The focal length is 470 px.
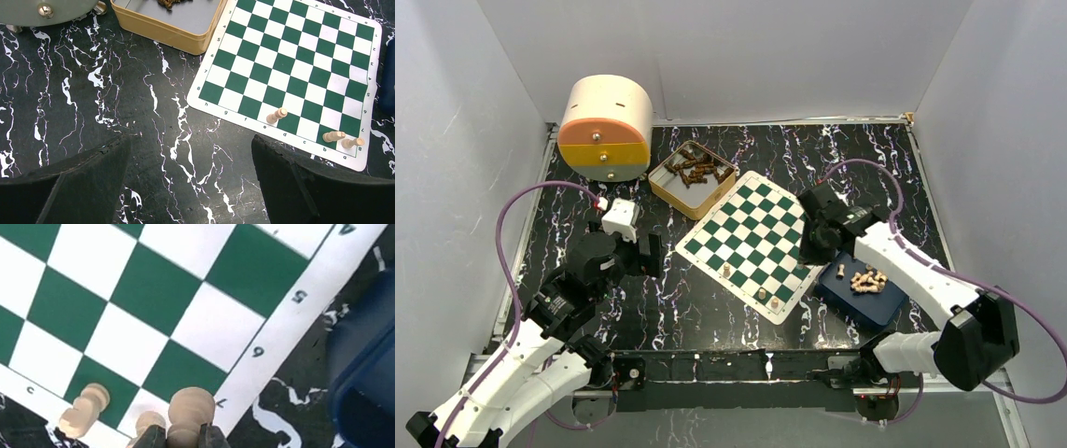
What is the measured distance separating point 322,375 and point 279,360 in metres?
0.023

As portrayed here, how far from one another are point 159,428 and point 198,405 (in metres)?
0.017

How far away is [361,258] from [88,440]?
0.191 metres

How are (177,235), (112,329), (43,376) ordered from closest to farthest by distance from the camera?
(177,235) → (112,329) → (43,376)

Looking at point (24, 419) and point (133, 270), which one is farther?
point (24, 419)

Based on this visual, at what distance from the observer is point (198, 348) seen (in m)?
0.251

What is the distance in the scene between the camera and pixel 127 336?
257 millimetres

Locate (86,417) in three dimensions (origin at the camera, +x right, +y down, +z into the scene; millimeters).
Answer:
(-59, 44, 250)

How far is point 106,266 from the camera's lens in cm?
24.3

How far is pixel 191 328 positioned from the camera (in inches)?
9.69

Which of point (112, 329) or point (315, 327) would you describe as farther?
point (112, 329)

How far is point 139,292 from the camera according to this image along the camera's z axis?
24.4 centimetres

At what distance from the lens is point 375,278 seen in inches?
8.56

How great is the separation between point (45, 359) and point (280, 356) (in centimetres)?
13.5

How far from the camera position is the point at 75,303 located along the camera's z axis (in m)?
0.255

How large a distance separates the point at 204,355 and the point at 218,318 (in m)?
0.023

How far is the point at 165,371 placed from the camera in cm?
26.0

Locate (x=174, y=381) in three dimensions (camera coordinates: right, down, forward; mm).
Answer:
(-13, 26, 262)

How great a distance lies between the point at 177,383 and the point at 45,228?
104 mm

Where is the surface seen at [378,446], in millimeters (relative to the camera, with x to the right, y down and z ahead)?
(78, 47, 198)

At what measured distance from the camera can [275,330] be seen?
0.237 metres

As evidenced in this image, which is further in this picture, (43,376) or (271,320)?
(43,376)

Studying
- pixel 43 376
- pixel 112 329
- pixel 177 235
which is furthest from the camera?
pixel 43 376
